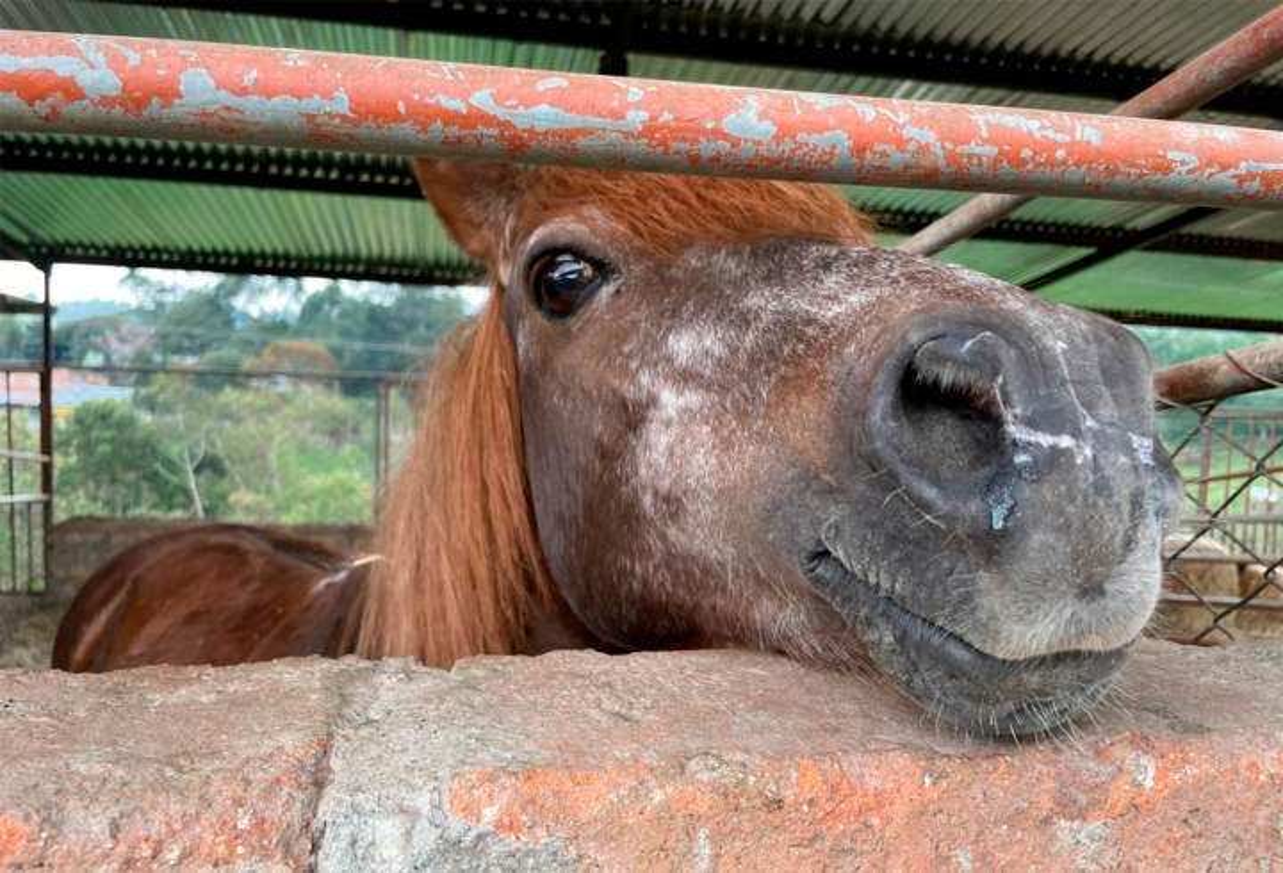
- Can the hand, opened 9 inches, get around the horse?
- No.
- Tell me the distance from the camera to the horse. No need to be exact. Answer in a sentence.
- It's 39 inches away.
